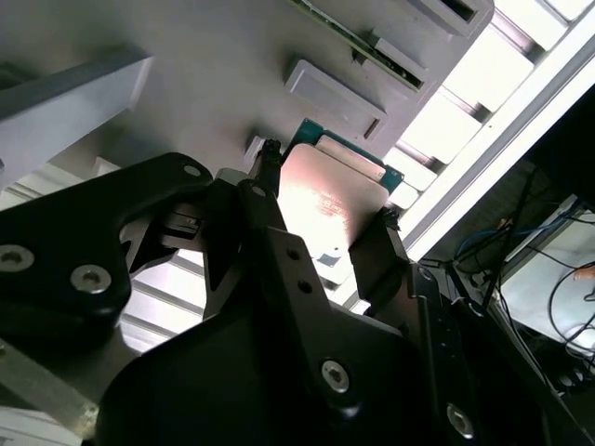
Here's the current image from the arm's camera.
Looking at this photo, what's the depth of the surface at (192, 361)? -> Approx. 6.2 centimetres
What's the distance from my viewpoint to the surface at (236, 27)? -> Approx. 18.8 centimetres
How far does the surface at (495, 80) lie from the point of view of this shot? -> Approx. 20.9 centimetres
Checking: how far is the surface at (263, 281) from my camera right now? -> Approx. 8.0 centimetres
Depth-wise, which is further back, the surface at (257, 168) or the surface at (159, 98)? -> The surface at (159, 98)
